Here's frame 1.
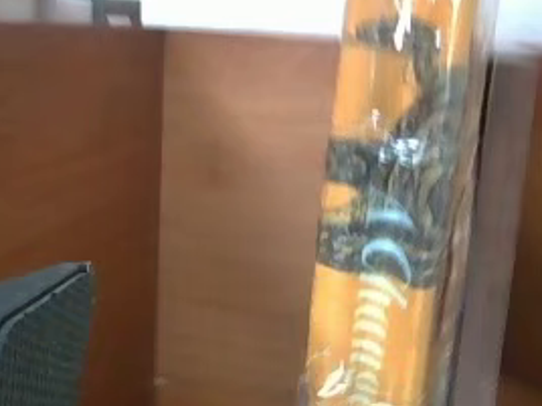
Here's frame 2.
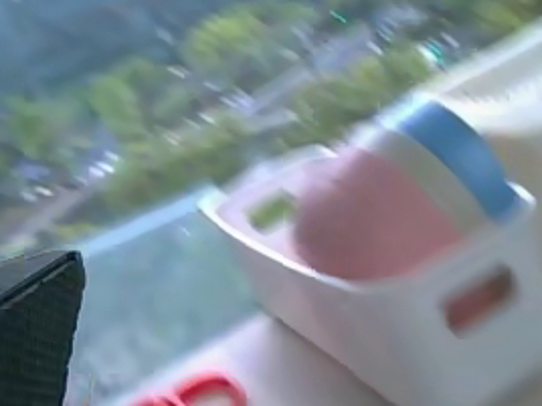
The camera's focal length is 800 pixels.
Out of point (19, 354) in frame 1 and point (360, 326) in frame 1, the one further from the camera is point (360, 326) in frame 1.
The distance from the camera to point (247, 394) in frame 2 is 47.9 centimetres.
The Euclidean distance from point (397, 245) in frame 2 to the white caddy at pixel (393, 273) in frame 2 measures 1.3 centimetres.
